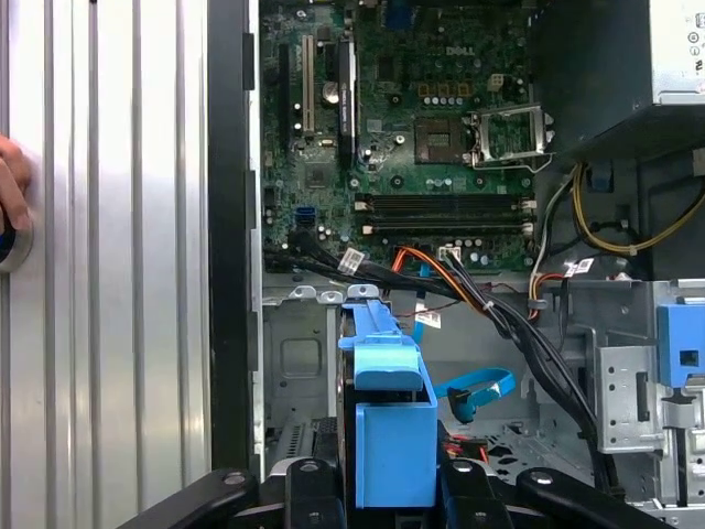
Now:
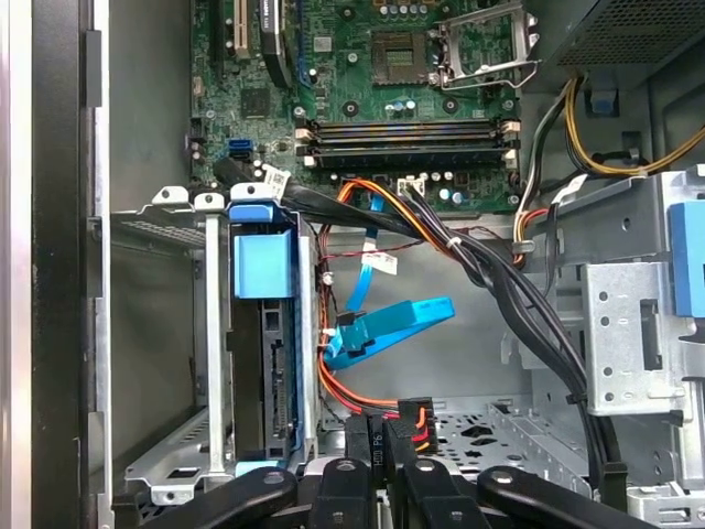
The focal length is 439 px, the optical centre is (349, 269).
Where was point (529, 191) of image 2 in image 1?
[541, 256]
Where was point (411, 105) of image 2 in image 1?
[448, 182]
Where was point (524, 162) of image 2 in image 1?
[538, 230]
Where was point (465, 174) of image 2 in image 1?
[491, 241]
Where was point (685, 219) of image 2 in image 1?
[669, 318]
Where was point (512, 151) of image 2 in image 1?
[530, 225]
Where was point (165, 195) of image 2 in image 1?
[298, 292]
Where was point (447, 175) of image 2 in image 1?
[477, 242]
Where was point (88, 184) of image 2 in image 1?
[247, 288]
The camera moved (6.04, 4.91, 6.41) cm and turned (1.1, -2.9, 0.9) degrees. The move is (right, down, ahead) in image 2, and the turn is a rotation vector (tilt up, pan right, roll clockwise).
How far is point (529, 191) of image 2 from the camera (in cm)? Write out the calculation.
Same point in image 1: (541, 256)
Lens distortion: small
Corrected for the turn = (541, 256) rotated by (-1.1, 2.9, -0.9) degrees = (568, 261)
Shift in y = 261 − 191 = 70 px
Pixels from centre = 261 − 269 = -8 px
Depth = (focal length × move down − pixels from centre × move ahead) / shift = (439 × 4.91 − (-8) × 6.41) / 70 = (2155.49 − (-51.28)) / 70 = 2206.77 / 70 = 31.5 cm
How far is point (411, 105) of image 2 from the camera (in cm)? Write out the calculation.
Same point in image 1: (448, 182)
Lens distortion: small
Corrected for the turn = (448, 182) rotated by (-1.1, 2.9, -0.9) degrees = (470, 188)
Shift in y = 188 − 105 = 83 px
Pixels from centre = 188 − 269 = -81 px
Depth = (focal length × move down − pixels from centre × move ahead) / shift = (439 × 4.91 − (-81) × 6.41) / 83 = (2155.49 − (-519.21)) / 83 = 2674.7 / 83 = 32.2 cm
